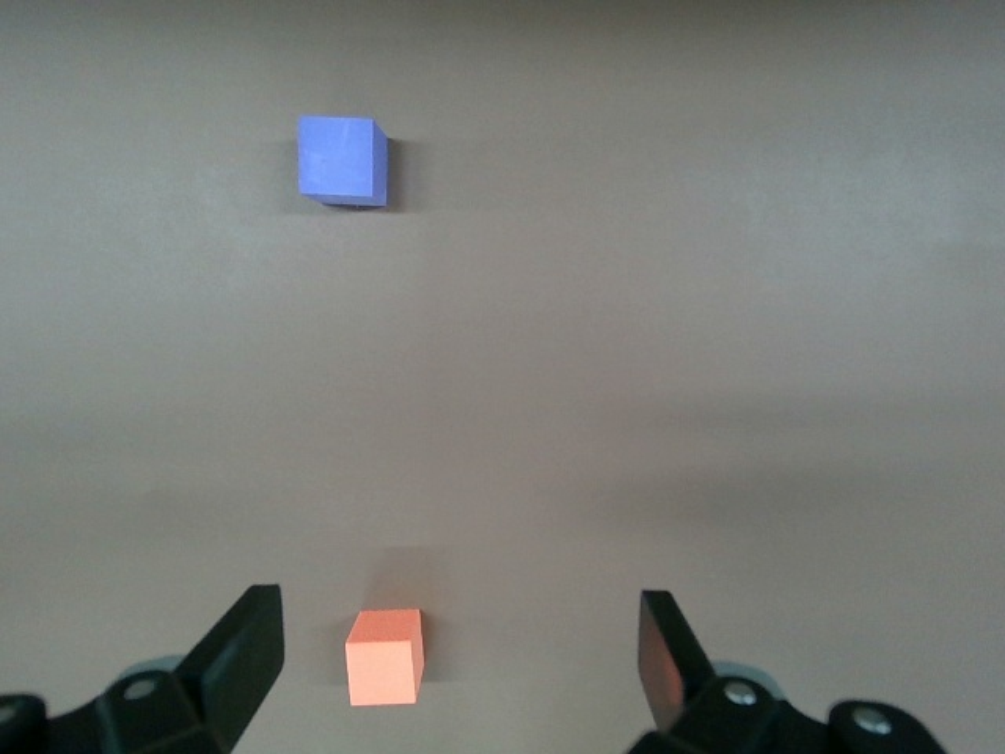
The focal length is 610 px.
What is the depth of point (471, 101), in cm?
53.1
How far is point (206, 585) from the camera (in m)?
0.60
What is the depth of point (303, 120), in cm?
47.3
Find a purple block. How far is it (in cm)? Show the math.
Location: (339, 159)
Edge pixels: (299, 162), (388, 162)
Span in pixels = 388 - 299 = 89 px
Real span ≈ 7.3 cm
Depth = focal length · real span / span in pixels = 610 · 7.3 / 89 = 50.0 cm
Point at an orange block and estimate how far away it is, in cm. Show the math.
Location: (385, 657)
Edge pixels: (346, 659), (425, 656)
Span in pixels = √((425 - 346)² + (659 - 656)²) = 79 px
Real span ≈ 7.5 cm
Depth = focal length · real span / span in pixels = 610 · 7.5 / 79 = 57.9 cm
